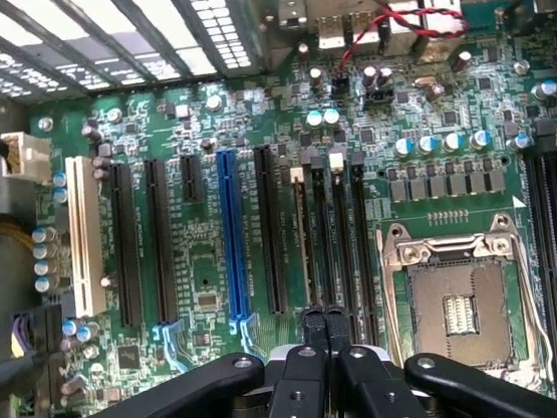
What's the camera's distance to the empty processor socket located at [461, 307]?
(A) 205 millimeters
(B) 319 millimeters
(A) 205 millimeters
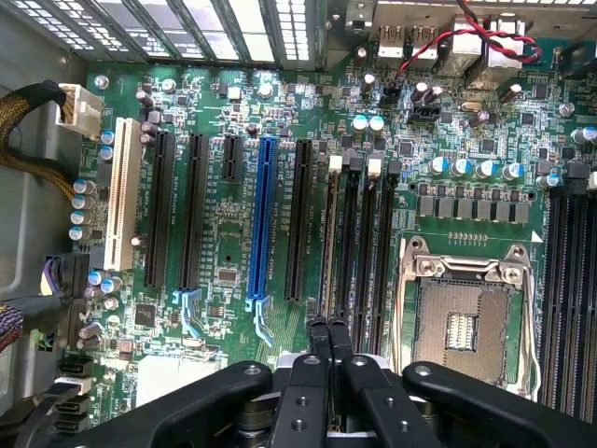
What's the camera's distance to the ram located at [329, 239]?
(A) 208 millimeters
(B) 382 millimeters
(A) 208 millimeters
